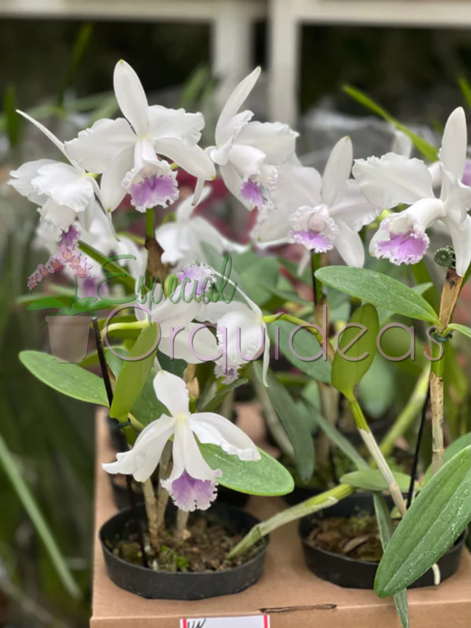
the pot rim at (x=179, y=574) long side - 0.158 m
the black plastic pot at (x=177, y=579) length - 0.150 m
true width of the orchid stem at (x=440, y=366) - 0.010 m
